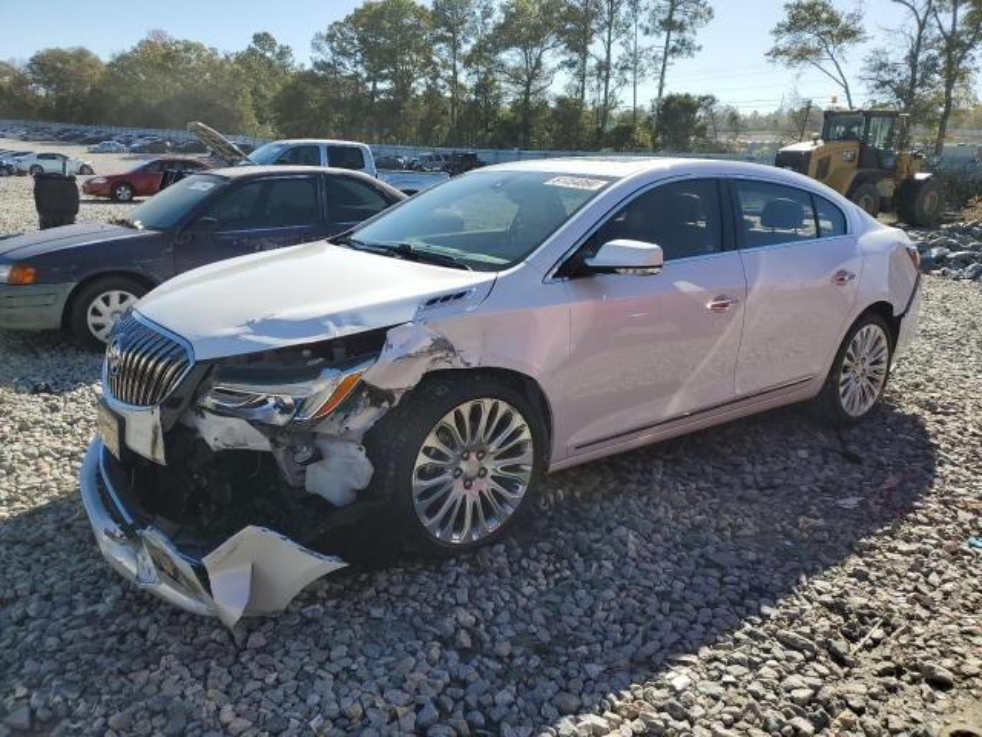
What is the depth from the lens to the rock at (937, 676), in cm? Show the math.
Edges: (919, 666), (954, 683)
Physical span across the view: about 14.1 cm
Apparent span = sqrt((954 - 919)^2 + (683 - 666)^2) = 39 px
Focal length: about 790 px
Depth = focal length * physical span / apparent span = 790 * 14.1 / 39 = 285.6 cm
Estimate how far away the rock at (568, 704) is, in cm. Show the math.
Edges: (551, 703), (581, 703)
Physical span across the view: about 9.9 cm
Apparent span = 581 - 551 = 30 px
Depth = focal length * physical span / apparent span = 790 * 9.9 / 30 = 260.7 cm
